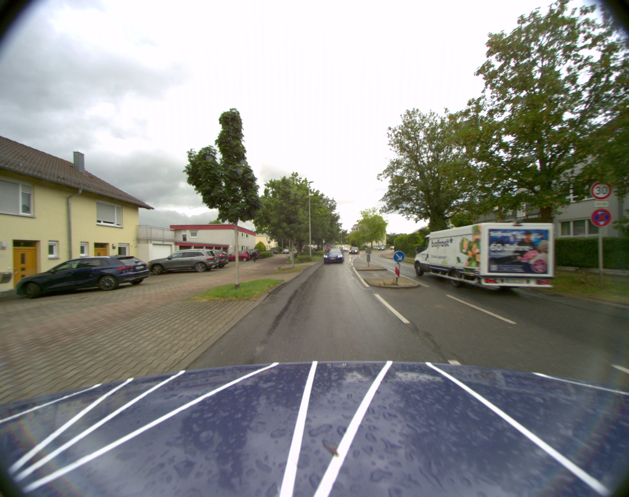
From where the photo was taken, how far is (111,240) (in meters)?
14.9

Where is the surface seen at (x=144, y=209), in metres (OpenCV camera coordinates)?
(-13.49, -3.30, 17.39)

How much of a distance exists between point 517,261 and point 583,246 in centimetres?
160

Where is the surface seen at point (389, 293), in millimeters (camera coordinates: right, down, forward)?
(2698, 1544, 8121)

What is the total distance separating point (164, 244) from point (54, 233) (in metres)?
7.61

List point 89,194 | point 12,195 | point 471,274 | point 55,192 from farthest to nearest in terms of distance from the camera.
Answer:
point 89,194
point 55,192
point 12,195
point 471,274

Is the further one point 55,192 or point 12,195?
point 55,192

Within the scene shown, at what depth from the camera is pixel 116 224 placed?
15.4 metres

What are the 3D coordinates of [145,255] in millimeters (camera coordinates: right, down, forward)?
(-13195, 360, 17123)

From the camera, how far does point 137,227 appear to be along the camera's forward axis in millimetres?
16965

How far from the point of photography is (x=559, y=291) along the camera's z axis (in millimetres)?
5563

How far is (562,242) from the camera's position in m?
5.54

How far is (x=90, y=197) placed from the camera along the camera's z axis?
13472 millimetres

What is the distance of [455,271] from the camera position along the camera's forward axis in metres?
8.02

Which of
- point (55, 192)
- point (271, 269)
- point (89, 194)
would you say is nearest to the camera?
point (55, 192)

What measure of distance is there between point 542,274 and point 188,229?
134 feet

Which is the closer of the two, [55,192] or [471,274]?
[471,274]

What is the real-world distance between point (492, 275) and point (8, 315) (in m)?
13.4

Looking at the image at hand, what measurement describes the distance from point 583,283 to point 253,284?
10.2 m

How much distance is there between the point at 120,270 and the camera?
29.4ft

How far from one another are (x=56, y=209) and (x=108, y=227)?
2996 millimetres

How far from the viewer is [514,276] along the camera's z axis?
5615 millimetres

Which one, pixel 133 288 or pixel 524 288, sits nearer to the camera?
pixel 524 288
